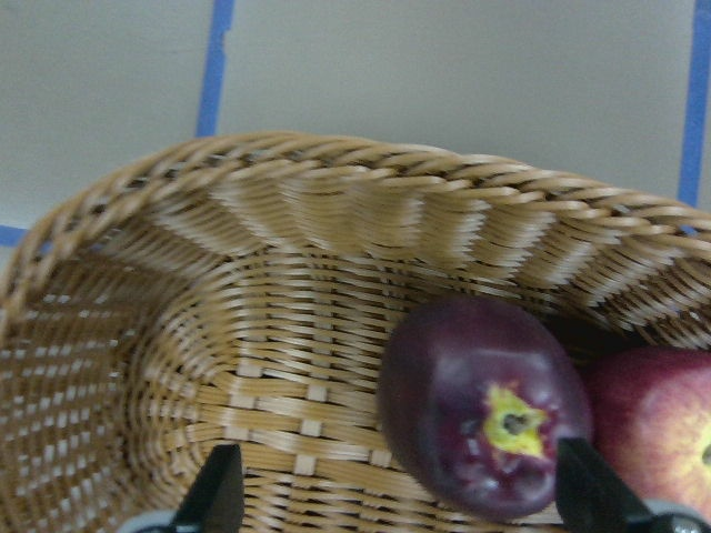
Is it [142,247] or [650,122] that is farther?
[650,122]

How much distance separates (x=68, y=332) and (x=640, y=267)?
0.722 feet

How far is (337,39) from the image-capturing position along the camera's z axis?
0.25 m

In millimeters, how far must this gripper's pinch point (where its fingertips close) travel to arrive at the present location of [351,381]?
73

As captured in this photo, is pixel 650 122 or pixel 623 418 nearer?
pixel 623 418

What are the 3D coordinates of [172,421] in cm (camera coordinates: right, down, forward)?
(-8.4, 7.0, 23.3)

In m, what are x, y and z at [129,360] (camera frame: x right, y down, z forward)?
(-0.102, 0.042, 0.231)

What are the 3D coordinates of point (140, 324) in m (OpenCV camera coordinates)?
(-0.097, 0.026, 0.230)

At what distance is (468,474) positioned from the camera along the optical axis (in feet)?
0.55

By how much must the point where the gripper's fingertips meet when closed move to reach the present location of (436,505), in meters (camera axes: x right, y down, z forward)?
(0.023, 0.050, 0.071)

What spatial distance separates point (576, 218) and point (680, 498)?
0.10 metres

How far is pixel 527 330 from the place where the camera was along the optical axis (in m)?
0.18

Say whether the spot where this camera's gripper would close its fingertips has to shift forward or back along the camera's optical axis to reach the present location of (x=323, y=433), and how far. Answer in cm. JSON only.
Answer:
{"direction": "forward", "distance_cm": 7.1}

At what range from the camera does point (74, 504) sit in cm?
20.9

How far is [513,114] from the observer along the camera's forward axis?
251mm

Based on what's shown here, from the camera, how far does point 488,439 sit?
0.548ft

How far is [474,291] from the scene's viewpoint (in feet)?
0.76

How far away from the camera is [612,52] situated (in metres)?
0.25

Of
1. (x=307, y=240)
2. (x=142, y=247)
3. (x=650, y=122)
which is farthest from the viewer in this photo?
(x=650, y=122)

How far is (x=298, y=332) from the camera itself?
0.765 feet

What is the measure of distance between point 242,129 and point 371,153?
0.340ft

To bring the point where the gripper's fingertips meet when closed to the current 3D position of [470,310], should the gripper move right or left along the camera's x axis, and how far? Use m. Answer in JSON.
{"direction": "right", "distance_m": 0.028}

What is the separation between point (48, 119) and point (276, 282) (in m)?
0.14

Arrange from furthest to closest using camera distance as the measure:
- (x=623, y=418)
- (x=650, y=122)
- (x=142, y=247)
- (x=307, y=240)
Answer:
1. (x=650, y=122)
2. (x=307, y=240)
3. (x=142, y=247)
4. (x=623, y=418)

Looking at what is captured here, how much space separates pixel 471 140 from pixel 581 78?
0.201 ft

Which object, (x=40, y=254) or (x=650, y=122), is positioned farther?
(x=650, y=122)

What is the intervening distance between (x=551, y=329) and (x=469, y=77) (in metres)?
0.13
